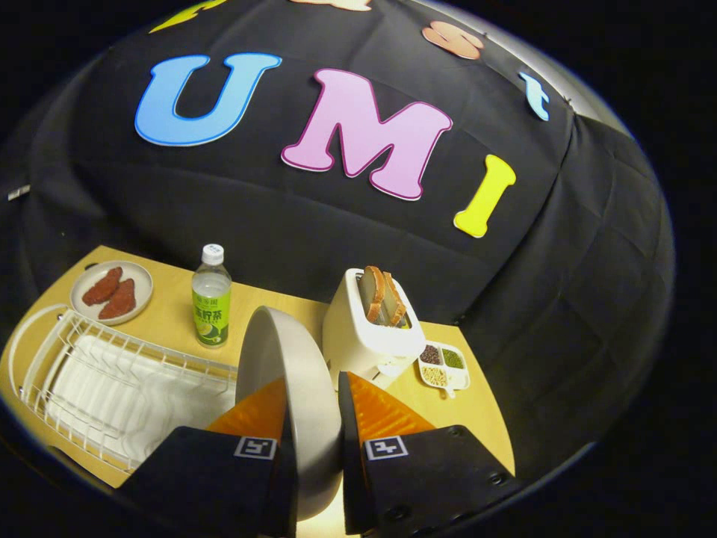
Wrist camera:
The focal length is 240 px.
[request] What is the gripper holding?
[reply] It is holding a white plate or shallow bowl.
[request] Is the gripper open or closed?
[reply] Closed on an object
[request] Which is farther from the spot the photo was taken from, the wooden table at [169, 314] or the green label at [212, 296]?
[reply] wooden table
[request] How far is it from the wooden table at [169, 314] over to the green label at [212, 296] (centimeters)?
[reply] 17.4
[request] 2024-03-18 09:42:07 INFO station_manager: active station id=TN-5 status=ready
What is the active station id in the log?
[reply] The active station id is TN-5.
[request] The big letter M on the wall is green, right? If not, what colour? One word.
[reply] Pink
